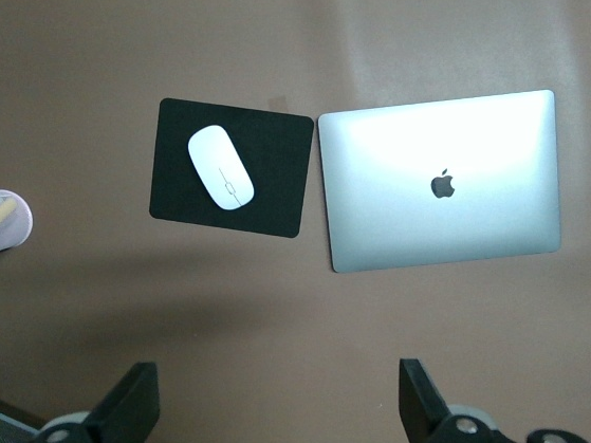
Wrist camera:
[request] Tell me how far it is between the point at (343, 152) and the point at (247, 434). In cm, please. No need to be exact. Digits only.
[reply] 42
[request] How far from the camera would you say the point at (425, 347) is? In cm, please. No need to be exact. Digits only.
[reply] 56
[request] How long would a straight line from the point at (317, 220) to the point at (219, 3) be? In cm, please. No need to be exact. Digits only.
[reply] 31
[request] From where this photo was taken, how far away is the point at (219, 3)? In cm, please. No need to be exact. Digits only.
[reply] 52
